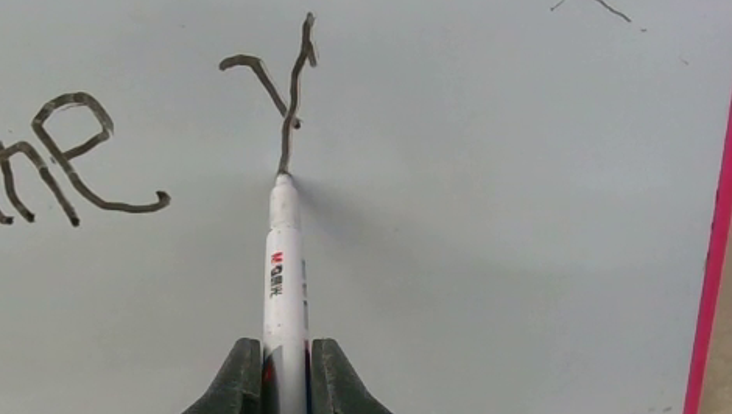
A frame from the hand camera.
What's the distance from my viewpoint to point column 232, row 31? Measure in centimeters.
17.5 cm.

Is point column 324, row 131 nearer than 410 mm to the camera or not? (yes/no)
Yes.

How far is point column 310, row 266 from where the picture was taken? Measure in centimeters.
21.3 cm.

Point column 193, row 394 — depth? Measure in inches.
9.2 in.

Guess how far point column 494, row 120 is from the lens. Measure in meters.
0.198 m.

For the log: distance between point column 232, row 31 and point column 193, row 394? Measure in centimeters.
13.0 cm.

